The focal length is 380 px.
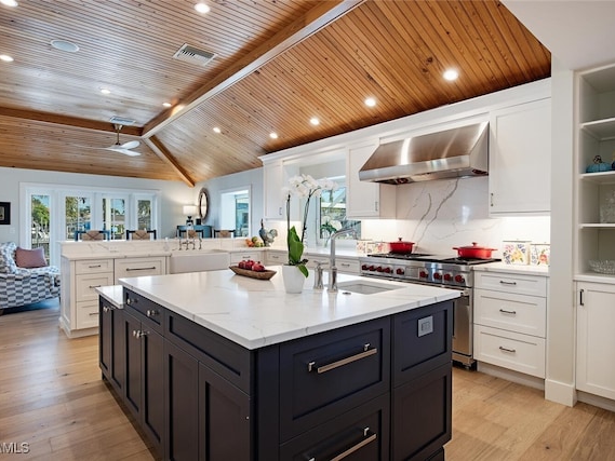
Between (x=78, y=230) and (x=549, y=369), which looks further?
(x=78, y=230)

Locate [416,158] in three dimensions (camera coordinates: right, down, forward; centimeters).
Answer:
(104, -69, 362)

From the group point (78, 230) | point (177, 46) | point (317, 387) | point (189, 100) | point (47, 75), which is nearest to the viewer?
point (317, 387)

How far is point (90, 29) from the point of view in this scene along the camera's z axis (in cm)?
343

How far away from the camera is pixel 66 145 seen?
700 cm

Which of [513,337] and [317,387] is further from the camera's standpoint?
[513,337]

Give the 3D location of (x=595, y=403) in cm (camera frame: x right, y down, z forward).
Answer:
(201, 121, 267)

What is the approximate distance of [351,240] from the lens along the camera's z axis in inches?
219

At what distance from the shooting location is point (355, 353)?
4.96 ft

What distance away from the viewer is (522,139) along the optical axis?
3189 mm

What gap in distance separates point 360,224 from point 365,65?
209 cm

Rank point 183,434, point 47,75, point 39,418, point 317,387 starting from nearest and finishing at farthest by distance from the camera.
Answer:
1. point 317,387
2. point 183,434
3. point 39,418
4. point 47,75

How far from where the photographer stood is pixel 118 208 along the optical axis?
8.75 meters

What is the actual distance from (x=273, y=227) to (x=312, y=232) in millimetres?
764

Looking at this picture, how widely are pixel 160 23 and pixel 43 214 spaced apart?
632 cm

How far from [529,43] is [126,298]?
3.43m

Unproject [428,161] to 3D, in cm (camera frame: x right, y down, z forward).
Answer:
(111, -63, 348)

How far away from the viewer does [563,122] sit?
8.90 feet

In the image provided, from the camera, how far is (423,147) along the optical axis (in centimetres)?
366

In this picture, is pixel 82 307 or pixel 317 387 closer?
pixel 317 387

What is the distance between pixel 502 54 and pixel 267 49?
6.78 feet

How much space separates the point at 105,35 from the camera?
352cm

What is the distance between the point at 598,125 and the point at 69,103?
6338 millimetres
